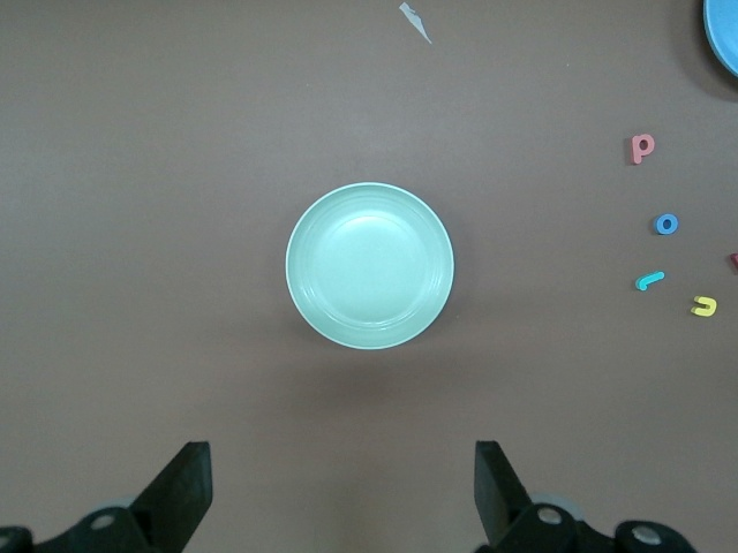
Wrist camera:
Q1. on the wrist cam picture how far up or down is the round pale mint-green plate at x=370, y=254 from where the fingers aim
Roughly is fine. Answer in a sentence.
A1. I'd say 6 centimetres up.

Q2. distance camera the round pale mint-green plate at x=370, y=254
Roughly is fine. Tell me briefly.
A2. Approximately 54 centimetres.

